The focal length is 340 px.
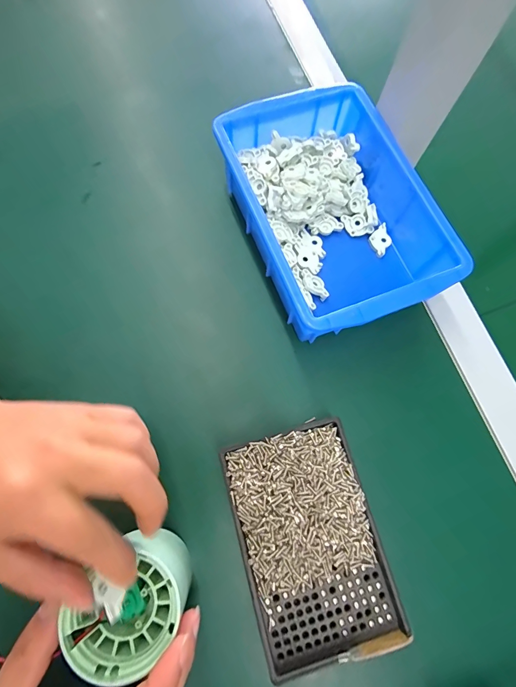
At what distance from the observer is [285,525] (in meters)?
0.221

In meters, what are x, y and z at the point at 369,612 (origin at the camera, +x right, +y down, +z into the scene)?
(0.072, 0.173, 0.221)

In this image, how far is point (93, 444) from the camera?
0.172 meters

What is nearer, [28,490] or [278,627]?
[28,490]

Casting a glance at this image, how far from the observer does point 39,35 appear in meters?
0.366

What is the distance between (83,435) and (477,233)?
803 millimetres

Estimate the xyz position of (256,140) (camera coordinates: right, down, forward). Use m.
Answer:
(-0.001, -0.178, 0.301)

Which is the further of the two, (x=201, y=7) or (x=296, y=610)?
(x=201, y=7)

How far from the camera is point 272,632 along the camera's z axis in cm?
21.6

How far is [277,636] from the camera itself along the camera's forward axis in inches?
8.46

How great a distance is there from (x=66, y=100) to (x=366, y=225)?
1.076 ft

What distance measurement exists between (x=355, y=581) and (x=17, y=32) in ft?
1.914

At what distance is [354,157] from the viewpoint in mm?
321

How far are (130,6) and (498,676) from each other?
70.9 cm

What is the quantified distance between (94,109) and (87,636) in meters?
0.444

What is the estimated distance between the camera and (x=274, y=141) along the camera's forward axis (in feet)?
0.989

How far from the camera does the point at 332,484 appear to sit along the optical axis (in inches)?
9.06

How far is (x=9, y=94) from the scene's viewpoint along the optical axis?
339 mm

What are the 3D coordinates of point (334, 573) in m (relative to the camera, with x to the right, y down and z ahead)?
(0.050, 0.151, 0.226)

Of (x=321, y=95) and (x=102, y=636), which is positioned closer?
(x=102, y=636)

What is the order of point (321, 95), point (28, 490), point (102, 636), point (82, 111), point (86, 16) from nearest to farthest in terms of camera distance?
point (28, 490) → point (102, 636) → point (321, 95) → point (82, 111) → point (86, 16)

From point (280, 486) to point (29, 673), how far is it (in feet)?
0.522

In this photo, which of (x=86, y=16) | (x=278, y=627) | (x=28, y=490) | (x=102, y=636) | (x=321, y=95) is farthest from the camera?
(x=86, y=16)
